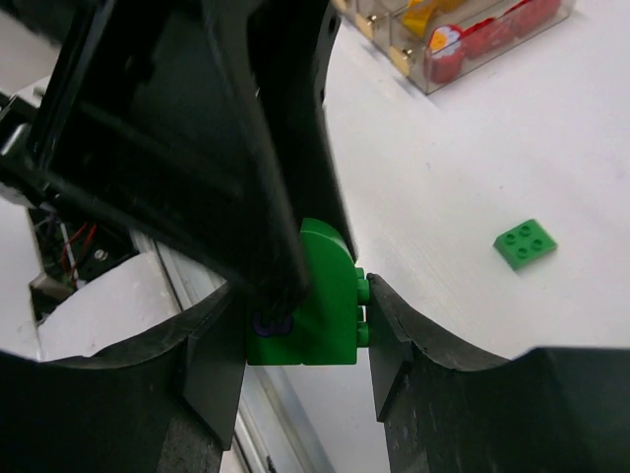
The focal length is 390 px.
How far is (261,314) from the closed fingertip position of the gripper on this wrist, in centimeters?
2.6

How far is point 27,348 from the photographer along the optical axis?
408 millimetres

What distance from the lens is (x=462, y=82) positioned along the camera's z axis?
0.466 m

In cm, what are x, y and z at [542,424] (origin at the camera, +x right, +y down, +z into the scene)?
(2.0, 1.7, 3.4)

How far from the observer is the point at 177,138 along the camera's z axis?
0.358 feet

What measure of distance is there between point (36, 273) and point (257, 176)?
475 mm

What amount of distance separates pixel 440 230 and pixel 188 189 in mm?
316

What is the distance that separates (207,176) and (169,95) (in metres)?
0.025

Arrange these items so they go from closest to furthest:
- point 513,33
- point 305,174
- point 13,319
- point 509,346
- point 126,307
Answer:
point 305,174 → point 509,346 → point 126,307 → point 13,319 → point 513,33

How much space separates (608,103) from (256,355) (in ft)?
1.563

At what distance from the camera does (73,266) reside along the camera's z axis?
0.431 metres

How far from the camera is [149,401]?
0.200ft

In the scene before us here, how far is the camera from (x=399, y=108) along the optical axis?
18.24 inches

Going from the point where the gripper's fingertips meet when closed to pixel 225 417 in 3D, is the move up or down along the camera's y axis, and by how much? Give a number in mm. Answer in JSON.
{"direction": "down", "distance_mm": 32}

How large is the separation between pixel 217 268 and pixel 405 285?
0.280 meters

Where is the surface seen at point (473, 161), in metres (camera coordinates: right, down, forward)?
(0.162, -0.078, 0.414)

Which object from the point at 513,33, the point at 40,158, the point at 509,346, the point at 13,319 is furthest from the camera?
the point at 513,33

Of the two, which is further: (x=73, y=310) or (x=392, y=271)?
(x=73, y=310)

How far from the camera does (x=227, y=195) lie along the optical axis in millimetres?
108

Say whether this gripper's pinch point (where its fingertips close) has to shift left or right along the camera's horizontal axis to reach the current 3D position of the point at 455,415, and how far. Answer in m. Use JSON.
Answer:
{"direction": "right", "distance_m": 0.024}

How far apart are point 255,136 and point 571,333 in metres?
0.335

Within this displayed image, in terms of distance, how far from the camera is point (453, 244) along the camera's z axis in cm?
37.6

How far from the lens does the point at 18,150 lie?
1.113 feet

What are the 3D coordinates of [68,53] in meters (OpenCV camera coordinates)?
(-0.067, -0.047, 0.100)

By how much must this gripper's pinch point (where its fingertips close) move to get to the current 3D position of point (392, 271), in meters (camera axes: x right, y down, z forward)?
(0.072, 0.018, 0.226)

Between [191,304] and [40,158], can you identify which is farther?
[191,304]

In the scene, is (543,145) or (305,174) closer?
(305,174)
